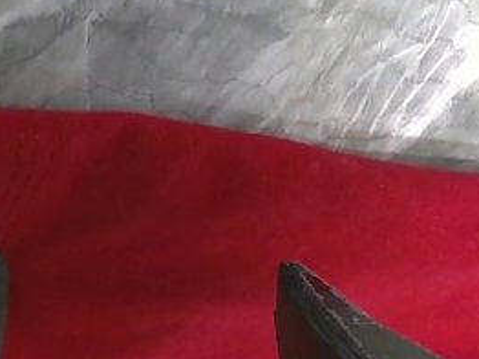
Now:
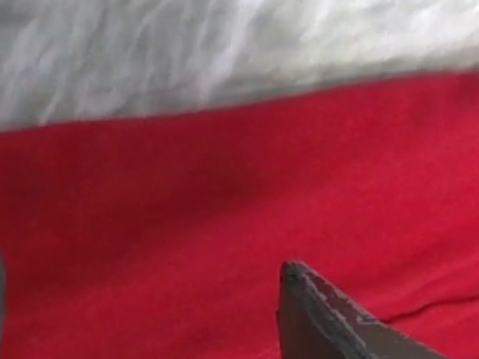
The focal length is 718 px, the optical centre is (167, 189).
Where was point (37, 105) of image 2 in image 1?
[251, 120]
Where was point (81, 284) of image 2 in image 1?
[218, 303]
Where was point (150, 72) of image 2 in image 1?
[356, 118]
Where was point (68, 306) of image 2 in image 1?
[198, 321]
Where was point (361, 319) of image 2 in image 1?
on the gripper
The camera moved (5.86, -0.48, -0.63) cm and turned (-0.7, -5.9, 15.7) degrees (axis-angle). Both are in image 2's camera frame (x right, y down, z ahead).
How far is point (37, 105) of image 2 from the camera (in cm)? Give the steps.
Match in image 1: (251, 120)
Lens distortion: small
Without the rotation = (251, 120) rotated by (0.7, 5.9, -15.7) degrees = (303, 79)
Parallax in x = 303 − 37 = 266 px
Pixels from centre = 303 − 167 = 136 px
Depth = (focal length × move right − pixels from centre × move ahead) ÷ parallax = (718 × 5.86 − 136 × (-0.63)) ÷ 266 = (4207.48 − (-85.68)) ÷ 266 = 4293.16 ÷ 266 = 16.1 cm
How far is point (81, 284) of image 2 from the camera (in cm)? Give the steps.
Match in image 1: (218, 303)
Lens distortion: small
Without the rotation = (218, 303) rotated by (0.7, 5.9, -15.7) degrees = (320, 267)
Parallax in x = 320 − 81 = 239 px
Pixels from centre = 320 − 167 = 153 px
Depth = (focal length × move right − pixels from centre × move ahead) ÷ parallax = (718 × 5.86 − 153 × (-0.63)) ÷ 239 = (4207.48 − (-96.39)) ÷ 239 = 4303.87 ÷ 239 = 18.0 cm
